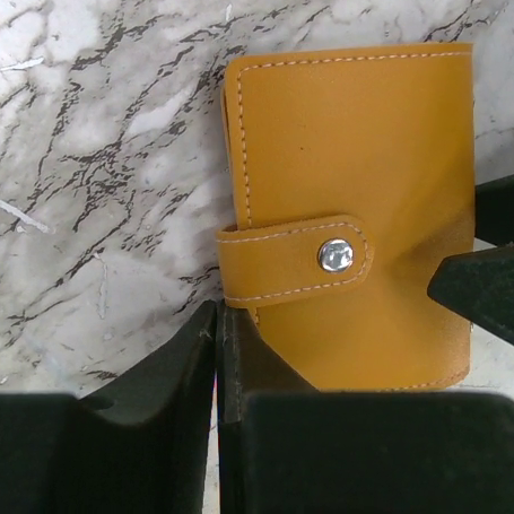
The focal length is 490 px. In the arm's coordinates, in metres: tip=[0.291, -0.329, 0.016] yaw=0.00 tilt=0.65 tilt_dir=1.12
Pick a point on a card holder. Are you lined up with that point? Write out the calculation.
Card holder: pixel (349, 132)
Spot straight below the gripper: (216, 305)
Offset right in the picture ≈ 0.031 m
Offset up in the picture ≈ 0.053 m
Picture right, in the arm's axes = (cos(yaw), sin(yaw)) = (cos(0.00), sin(0.00)) = (1.000, 0.000)
Picture up, in the arm's axes = (-sin(yaw), cos(yaw)) = (0.000, 1.000)
Move = offset right × picture right + offset up × picture up = 0.031 × (1.000, 0.000) + 0.053 × (0.000, 1.000) = (0.031, 0.053) m
Goal = tip + move = (0.291, -0.329) + (0.031, 0.053) = (0.322, -0.276) m
Distance to move = √(0.031² + 0.053²) = 0.061 m
Lined up (within 0.02 m)? 0.061 ≥ 0.02, so no
